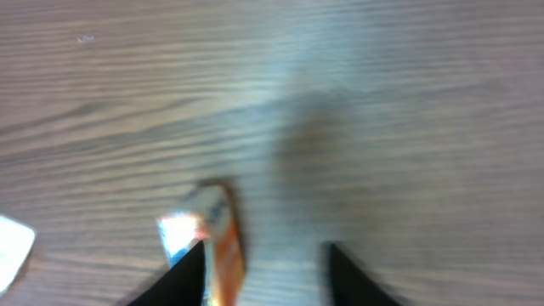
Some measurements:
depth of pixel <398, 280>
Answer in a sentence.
The camera sees pixel <398, 280> at a depth of 188 mm.

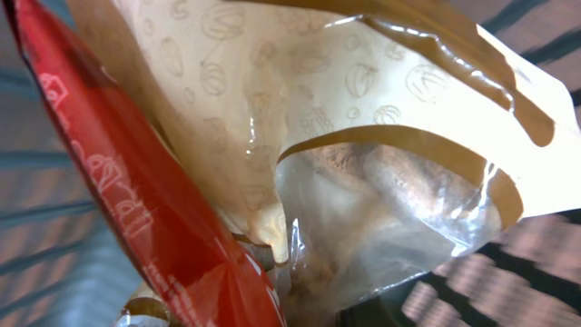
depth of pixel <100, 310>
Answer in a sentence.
The camera sees pixel <100, 310> at a depth of 246 mm.

